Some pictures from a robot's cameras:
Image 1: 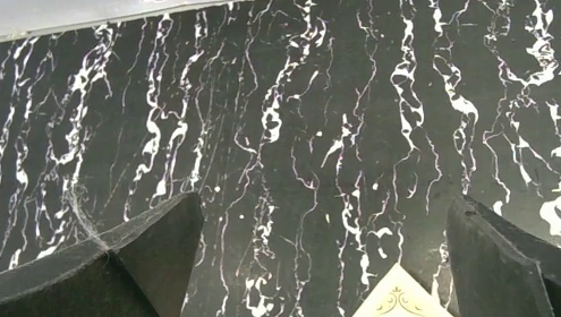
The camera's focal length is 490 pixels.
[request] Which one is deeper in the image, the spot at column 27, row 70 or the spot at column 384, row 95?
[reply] the spot at column 27, row 70
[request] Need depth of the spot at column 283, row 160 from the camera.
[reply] 0.558 meters
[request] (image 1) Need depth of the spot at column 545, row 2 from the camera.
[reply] 0.474 meters
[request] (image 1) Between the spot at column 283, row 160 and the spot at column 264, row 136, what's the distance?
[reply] 0.041 meters
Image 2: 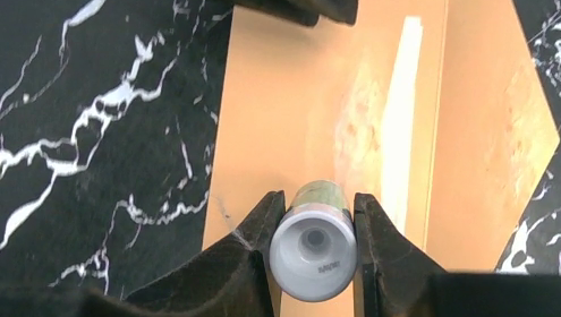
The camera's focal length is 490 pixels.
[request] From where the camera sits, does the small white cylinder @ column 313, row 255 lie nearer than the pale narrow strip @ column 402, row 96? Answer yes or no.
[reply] yes
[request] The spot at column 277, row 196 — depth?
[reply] 0.144 meters
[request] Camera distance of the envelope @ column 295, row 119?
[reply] 0.250 meters
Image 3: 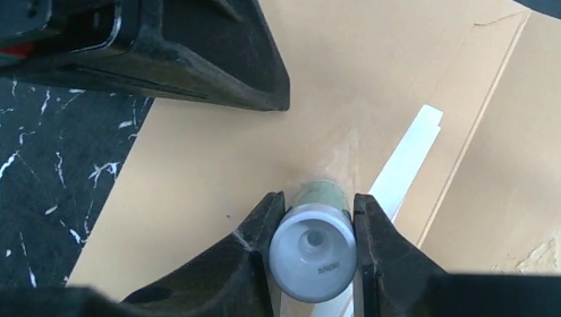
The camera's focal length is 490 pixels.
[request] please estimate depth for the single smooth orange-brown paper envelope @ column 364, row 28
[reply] 0.175 meters
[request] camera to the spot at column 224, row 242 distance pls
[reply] 0.104 meters
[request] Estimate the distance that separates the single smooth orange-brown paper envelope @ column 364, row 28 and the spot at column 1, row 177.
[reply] 0.142 meters
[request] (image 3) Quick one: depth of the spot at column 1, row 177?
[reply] 0.191 meters
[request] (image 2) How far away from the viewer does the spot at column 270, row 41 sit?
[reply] 0.254 meters
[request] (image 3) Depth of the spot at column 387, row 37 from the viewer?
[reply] 0.175 meters
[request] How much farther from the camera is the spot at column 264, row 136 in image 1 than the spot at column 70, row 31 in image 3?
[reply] 0.475 meters
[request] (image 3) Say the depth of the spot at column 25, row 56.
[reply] 0.113 meters
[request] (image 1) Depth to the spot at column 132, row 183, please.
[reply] 0.646 meters
